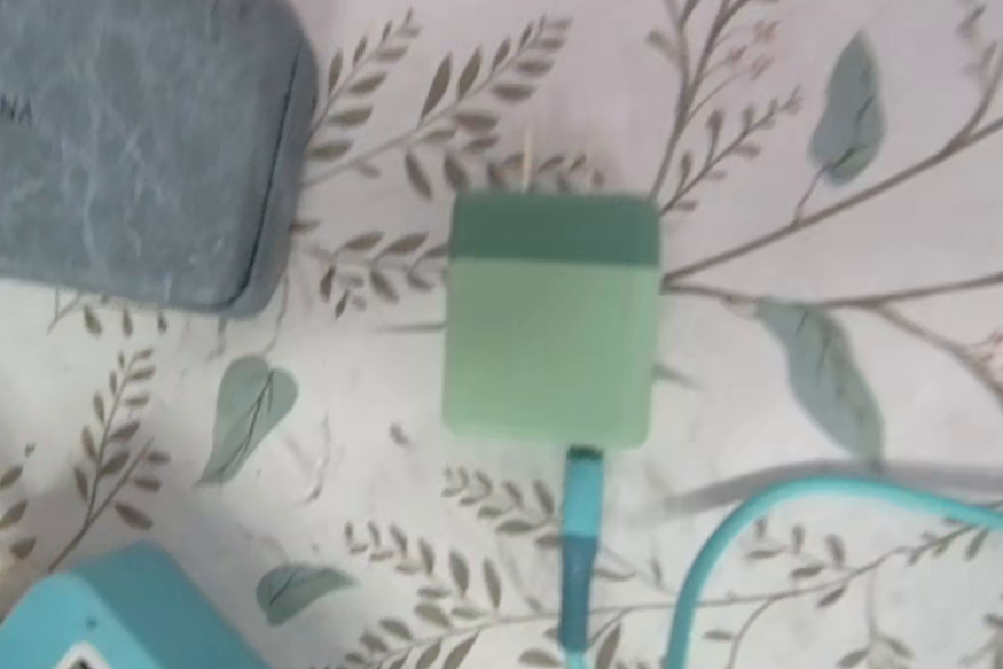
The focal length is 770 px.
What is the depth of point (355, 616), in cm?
17.4
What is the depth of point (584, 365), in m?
0.15
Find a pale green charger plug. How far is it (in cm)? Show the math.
Location: (556, 262)
Opposite edges: (447, 313), (657, 325)
Size in the image = √((657 - 447)² + (325 - 313)²) = 210 px
Physical size ≈ 4.0 cm
Distance from the camera = focal length × physical size / size in the image = 770 × 4.0 / 210 = 14.7 cm
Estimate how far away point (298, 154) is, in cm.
18.0
